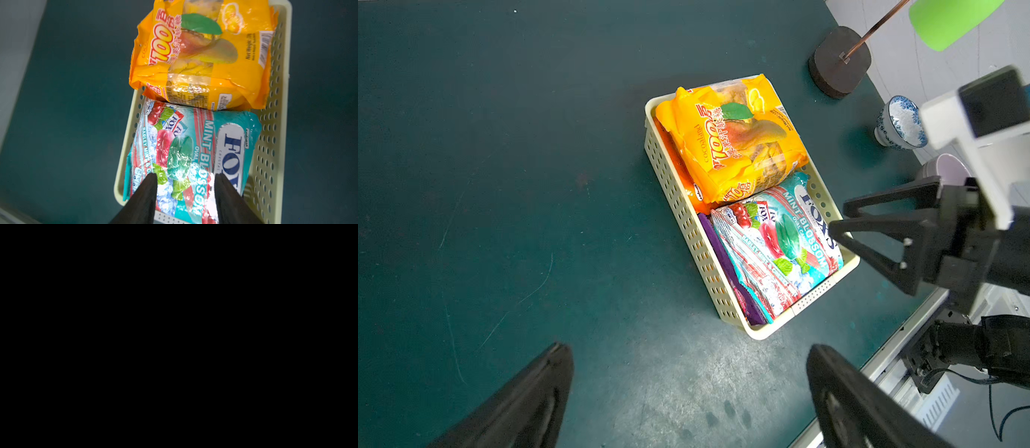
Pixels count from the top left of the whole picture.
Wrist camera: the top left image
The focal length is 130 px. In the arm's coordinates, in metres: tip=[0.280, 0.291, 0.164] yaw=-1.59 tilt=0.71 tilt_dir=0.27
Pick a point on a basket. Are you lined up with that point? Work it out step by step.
Basket: at (271, 135)
Where the gripper would land if it went straight down: (194, 167)
Error right in the picture ≈ 0.098 m
Error up in the picture ≈ 0.034 m
Picture right, in the arm's axes = (cos(yaw), sin(yaw)) = (cos(-1.59), sin(-1.59)) = (-0.019, -1.000)
Picture up, in the arm's axes = (-sin(yaw), cos(yaw)) = (1.000, -0.019)
Move = error right * picture right + error up * picture up = 0.098 * (-0.019, -1.000) + 0.034 * (1.000, -0.019) = (0.032, -0.099) m
Target = tip + move = (0.280, 0.291) + (0.032, -0.099) = (0.312, 0.192) m
Length of the move = sqrt(0.032^2 + (-0.099)^2) = 0.104 m
Lined up (within 0.02 m)? 0.104 >= 0.02, so no
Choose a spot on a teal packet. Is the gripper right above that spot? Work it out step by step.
Teal packet: at (184, 143)
Where the gripper would land if it went straight down: (194, 167)
Error right in the picture ≈ -0.010 m
Error up in the picture ≈ 0.025 m
Picture right, in the arm's axes = (cos(yaw), sin(yaw)) = (cos(-1.59), sin(-1.59)) = (-0.019, -1.000)
Picture up, in the arm's axes = (-sin(yaw), cos(yaw)) = (1.000, -0.019)
Move = error right * picture right + error up * picture up = -0.010 * (-0.019, -1.000) + 0.025 * (1.000, -0.019) = (0.025, 0.010) m
Target = tip + move = (0.280, 0.291) + (0.025, 0.010) = (0.305, 0.301) m
Length of the move = sqrt(0.025^2 + 0.010^2) = 0.027 m
Lined up (within 0.02 m)? 0.027 >= 0.02, so no
